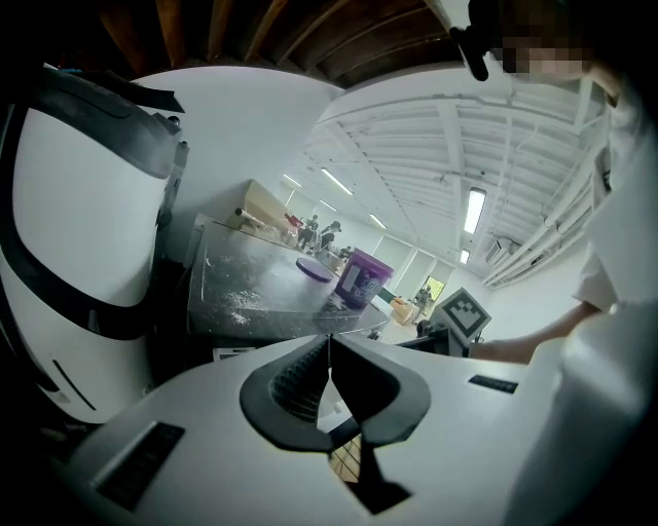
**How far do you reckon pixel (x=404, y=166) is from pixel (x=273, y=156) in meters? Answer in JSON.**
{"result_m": 2.11}

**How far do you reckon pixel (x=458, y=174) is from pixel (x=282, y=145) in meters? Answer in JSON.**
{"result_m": 1.98}

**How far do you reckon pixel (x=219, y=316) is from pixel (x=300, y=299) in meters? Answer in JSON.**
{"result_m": 0.19}

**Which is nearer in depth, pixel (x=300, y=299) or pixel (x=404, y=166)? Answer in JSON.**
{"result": "pixel (x=300, y=299)"}

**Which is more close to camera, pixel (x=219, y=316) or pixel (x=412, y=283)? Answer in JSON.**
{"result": "pixel (x=219, y=316)"}

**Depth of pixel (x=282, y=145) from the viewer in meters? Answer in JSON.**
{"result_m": 1.26}

